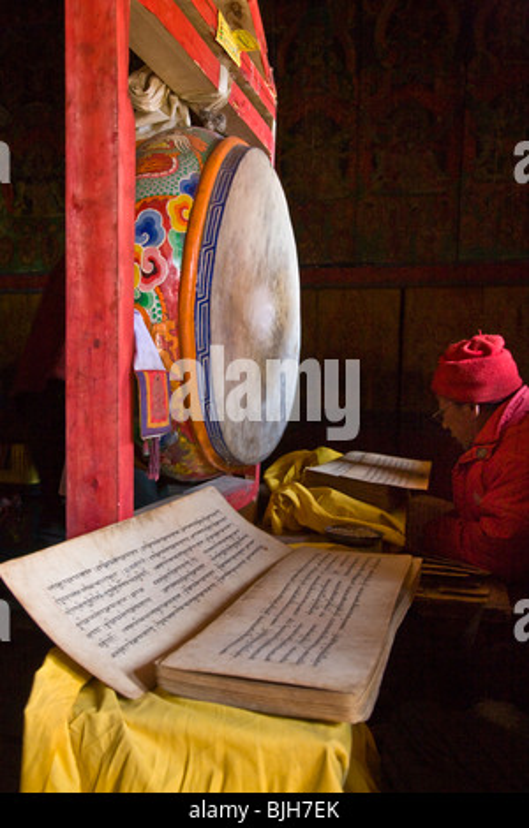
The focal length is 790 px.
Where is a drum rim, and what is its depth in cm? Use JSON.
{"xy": [189, 291], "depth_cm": 154.1}
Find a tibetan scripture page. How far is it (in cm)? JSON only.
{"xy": [302, 636], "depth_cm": 110.6}
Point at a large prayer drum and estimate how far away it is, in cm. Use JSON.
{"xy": [216, 298], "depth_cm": 157.8}
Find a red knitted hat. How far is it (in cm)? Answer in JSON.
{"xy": [476, 370], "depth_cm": 195.6}
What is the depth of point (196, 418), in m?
1.596
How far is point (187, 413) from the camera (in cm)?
159.2
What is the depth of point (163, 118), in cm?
182.0
